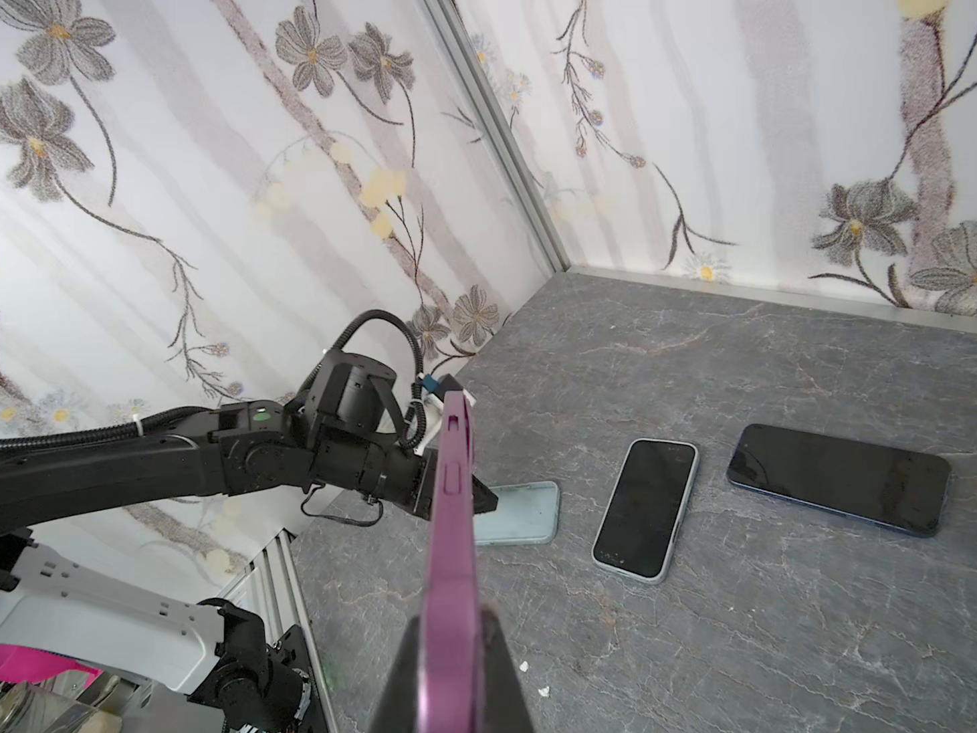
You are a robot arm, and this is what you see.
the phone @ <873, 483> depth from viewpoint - 382 mm
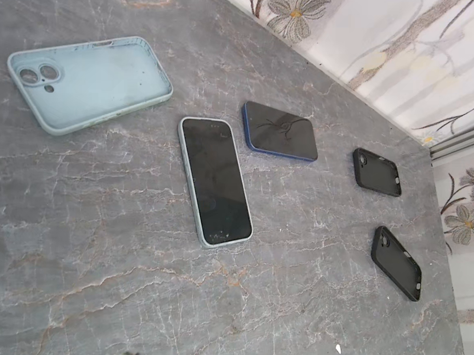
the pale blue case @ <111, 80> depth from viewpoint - 297 mm
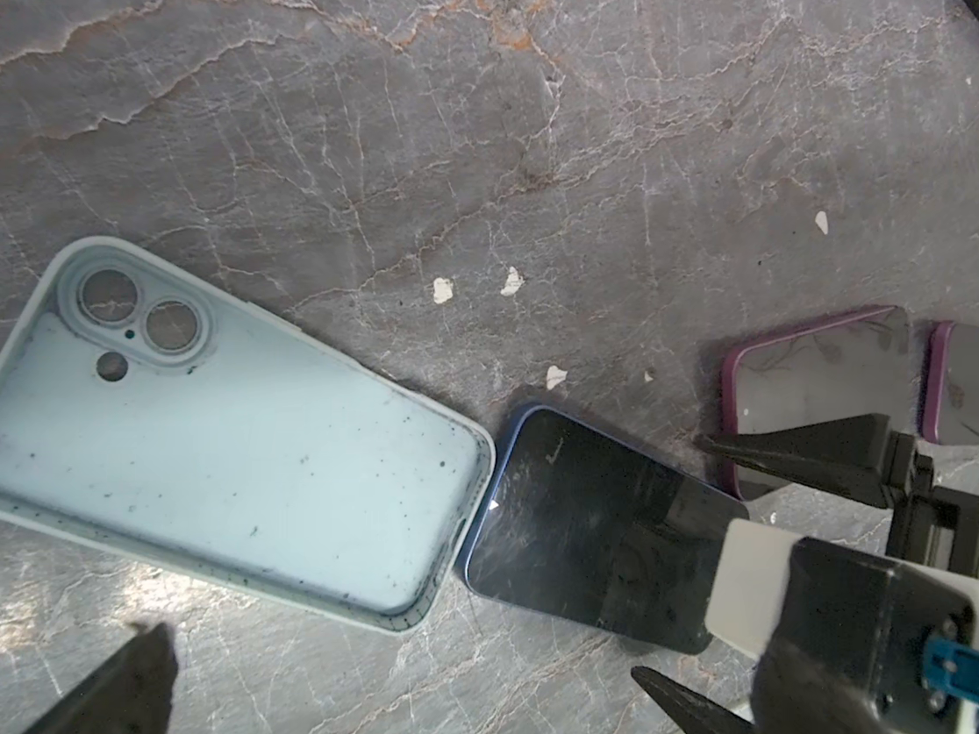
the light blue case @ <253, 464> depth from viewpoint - 188 mm
